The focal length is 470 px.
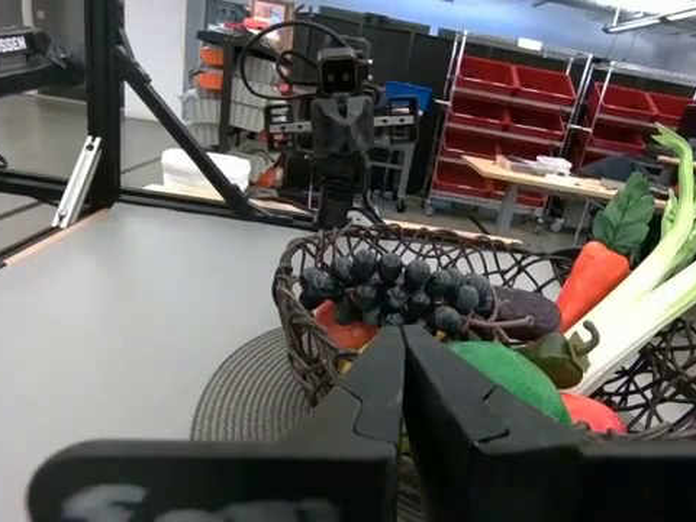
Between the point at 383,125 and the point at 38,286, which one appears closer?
the point at 38,286

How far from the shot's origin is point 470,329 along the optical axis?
307 millimetres

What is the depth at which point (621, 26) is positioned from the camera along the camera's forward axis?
13.204ft

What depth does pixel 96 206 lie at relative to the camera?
699 millimetres

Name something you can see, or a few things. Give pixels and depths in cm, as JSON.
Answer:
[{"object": "carrot", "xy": [595, 279], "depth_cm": 38.7}]

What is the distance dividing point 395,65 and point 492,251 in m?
3.896

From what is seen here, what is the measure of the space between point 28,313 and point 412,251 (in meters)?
0.358

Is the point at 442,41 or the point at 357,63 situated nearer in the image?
the point at 357,63

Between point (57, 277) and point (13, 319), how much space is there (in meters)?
0.086

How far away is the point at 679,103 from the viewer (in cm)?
367.6

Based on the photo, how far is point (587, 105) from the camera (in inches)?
152.37

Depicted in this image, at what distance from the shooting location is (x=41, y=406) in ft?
1.035

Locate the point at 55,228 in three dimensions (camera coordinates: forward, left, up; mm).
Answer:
(614, 383, 43)

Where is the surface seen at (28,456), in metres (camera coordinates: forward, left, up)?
(0.278, 0.190, -0.116)

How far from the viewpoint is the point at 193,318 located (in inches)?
17.72

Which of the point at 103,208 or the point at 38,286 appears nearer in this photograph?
the point at 38,286

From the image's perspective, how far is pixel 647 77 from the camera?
394.1cm

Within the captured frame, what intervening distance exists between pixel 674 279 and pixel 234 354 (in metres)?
0.351
